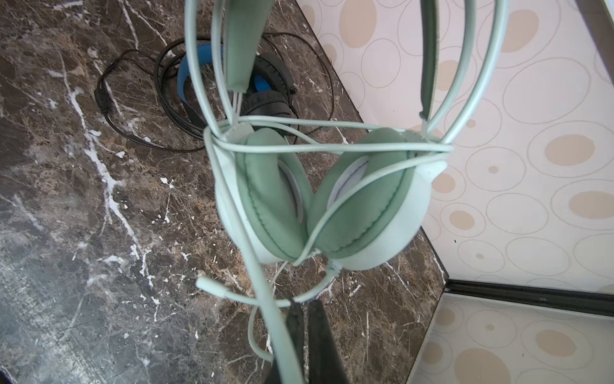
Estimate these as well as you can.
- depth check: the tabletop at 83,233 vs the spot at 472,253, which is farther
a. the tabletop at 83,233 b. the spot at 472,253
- b.
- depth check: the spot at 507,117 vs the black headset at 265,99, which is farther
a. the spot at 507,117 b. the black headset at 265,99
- a.
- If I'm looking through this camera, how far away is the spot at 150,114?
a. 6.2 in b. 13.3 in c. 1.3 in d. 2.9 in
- b.
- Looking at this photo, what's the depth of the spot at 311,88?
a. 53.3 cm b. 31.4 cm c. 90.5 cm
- a.
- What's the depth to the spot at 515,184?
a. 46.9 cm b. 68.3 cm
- a.
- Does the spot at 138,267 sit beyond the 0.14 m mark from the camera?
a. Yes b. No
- a.
